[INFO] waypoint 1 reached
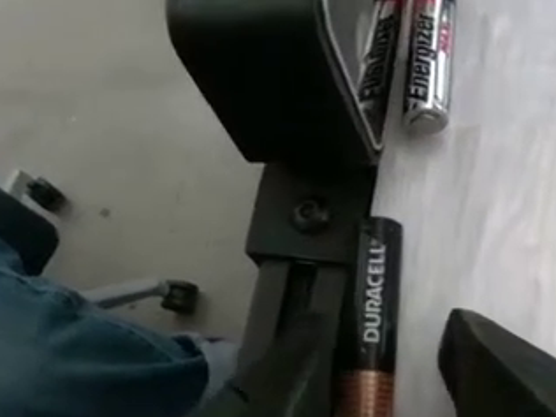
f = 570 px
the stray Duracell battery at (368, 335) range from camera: 91 millimeters
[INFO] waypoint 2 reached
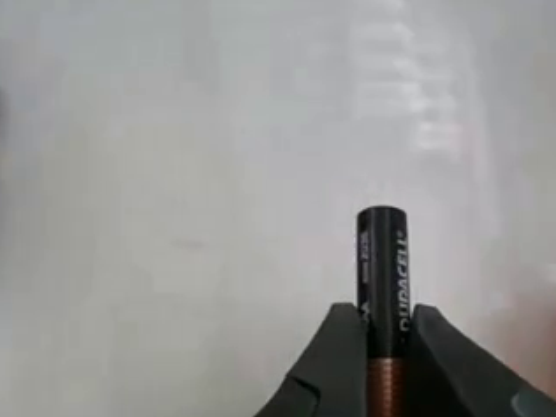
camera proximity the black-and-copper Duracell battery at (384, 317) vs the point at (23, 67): The black-and-copper Duracell battery at (384, 317)
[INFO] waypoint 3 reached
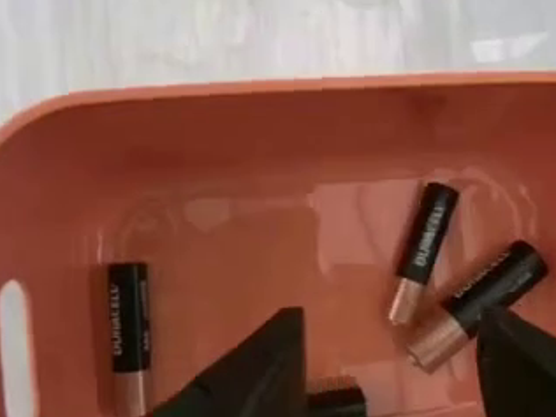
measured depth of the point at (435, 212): 158 millimeters
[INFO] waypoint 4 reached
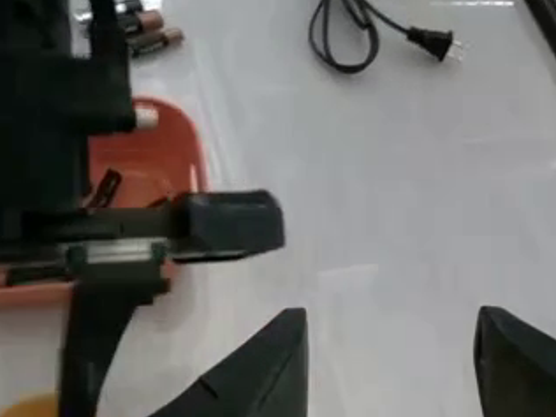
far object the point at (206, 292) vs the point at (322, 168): The point at (322, 168)
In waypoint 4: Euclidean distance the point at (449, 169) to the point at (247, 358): 376 millimeters
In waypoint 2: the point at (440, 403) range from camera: 78 millimeters
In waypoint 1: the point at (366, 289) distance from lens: 94 millimeters
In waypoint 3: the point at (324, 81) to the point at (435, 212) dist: 63 millimeters
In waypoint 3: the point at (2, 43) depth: 173 millimeters
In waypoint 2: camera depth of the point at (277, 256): 181 millimeters
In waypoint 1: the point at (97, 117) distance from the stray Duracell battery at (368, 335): 990 millimeters
